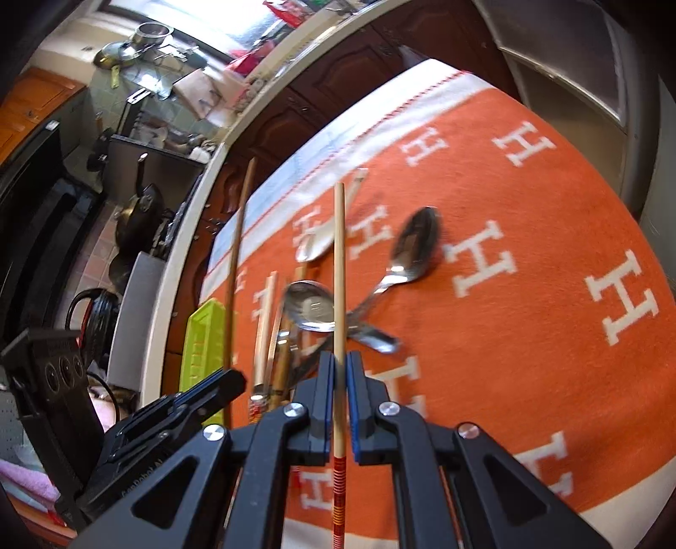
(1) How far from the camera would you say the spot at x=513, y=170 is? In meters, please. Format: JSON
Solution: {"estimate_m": 0.16}
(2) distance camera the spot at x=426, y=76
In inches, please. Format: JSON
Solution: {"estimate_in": 11}
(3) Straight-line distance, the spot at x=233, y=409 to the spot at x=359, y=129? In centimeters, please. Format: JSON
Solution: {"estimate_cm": 44}
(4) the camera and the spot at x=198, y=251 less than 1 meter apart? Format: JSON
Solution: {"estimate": true}
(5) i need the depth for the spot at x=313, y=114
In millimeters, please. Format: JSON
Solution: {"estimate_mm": 781}
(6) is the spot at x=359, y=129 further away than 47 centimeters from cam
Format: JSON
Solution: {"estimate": false}
